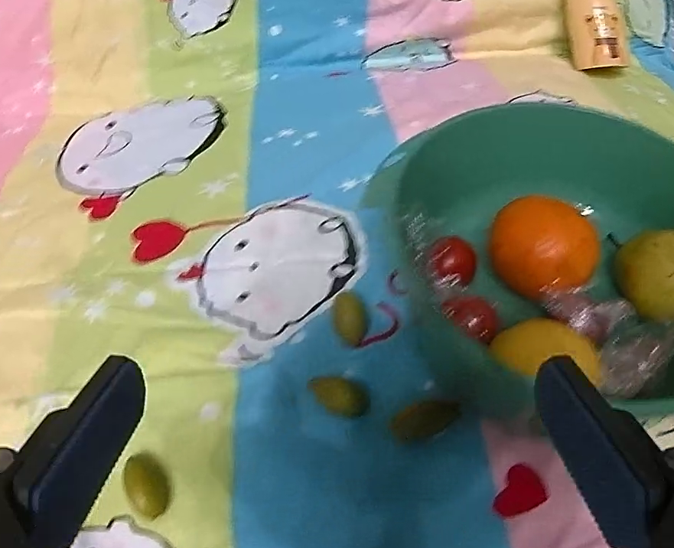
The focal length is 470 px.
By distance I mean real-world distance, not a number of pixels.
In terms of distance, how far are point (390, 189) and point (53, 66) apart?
453 millimetres

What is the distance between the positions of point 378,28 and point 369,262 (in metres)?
0.31

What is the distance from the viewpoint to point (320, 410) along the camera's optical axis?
0.741 ft

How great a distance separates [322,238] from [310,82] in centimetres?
22.5

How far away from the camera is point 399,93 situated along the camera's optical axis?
1.363 ft

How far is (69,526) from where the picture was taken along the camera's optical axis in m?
0.07

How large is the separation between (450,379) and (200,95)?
384mm

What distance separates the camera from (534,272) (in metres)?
0.23

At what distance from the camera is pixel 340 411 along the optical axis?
21.9 cm

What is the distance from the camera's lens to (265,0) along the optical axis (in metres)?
0.43

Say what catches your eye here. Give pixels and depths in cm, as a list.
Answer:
- pear (665, 274): 20.4 cm
- yellow bottle (593, 14): 39.6 cm
- lemon (535, 347): 18.8 cm
- green bowl (574, 140): 26.4 cm
- striped cloth (268, 530): 18.7 cm

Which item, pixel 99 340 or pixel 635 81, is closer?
pixel 99 340

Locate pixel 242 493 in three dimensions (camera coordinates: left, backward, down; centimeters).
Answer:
(4.4, -20.0, 10.3)

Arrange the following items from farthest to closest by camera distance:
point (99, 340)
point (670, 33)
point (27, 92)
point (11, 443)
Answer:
point (670, 33) > point (27, 92) > point (99, 340) > point (11, 443)

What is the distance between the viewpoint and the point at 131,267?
11.51 inches

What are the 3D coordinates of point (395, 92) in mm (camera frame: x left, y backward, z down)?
(-56, -419, -171)

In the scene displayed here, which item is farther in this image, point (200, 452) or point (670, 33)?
point (670, 33)

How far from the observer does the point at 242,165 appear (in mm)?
356
